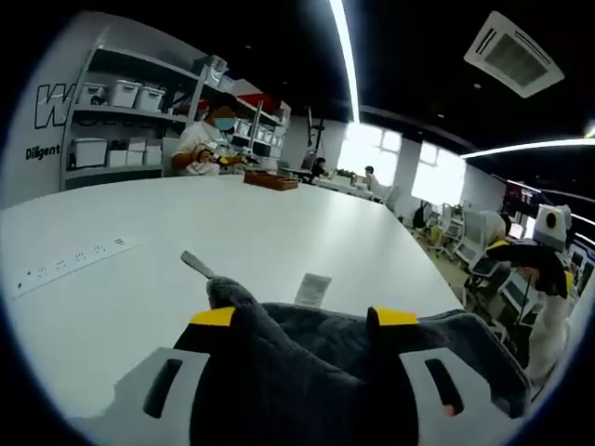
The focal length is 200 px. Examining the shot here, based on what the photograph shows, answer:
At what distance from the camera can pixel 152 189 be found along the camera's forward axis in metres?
0.57

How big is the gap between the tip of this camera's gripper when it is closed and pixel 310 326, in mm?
79

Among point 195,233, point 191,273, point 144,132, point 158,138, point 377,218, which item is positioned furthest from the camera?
point 158,138

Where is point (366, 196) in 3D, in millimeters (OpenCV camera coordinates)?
(1136, -455, 3282)

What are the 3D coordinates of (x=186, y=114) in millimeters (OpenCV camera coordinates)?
(-1556, -1460, 2037)

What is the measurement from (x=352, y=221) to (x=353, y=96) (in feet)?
12.44

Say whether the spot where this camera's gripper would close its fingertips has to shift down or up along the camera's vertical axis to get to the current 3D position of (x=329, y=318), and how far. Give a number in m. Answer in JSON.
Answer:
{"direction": "down", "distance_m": 0.053}

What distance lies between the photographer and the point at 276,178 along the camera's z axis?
1156 mm

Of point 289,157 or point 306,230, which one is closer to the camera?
point 306,230

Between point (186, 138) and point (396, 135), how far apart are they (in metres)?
5.77

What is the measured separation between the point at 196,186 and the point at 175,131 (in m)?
2.23

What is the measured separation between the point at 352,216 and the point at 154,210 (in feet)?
2.33

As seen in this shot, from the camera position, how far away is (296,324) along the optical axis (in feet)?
0.59

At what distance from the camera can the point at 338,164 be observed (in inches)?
220.03

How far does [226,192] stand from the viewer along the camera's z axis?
743 mm

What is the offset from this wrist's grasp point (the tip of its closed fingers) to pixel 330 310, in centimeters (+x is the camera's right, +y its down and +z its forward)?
(3.8, 5.8, 9.9)

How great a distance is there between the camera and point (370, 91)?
3.51 m

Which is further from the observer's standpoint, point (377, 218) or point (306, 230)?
point (377, 218)

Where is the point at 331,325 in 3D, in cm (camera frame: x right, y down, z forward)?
(3.1, 10.7, 18.4)

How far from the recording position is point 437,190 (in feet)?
16.45

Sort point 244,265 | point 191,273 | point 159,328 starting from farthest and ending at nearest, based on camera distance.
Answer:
point 244,265, point 191,273, point 159,328

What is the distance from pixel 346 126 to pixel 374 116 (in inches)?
37.27

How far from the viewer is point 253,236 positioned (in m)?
0.40

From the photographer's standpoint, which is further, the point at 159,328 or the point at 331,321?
the point at 331,321

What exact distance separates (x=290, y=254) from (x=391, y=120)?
18.799 ft

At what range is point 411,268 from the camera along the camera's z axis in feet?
1.31

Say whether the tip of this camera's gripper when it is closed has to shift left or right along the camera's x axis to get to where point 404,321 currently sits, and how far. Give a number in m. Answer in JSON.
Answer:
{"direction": "right", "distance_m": 0.054}
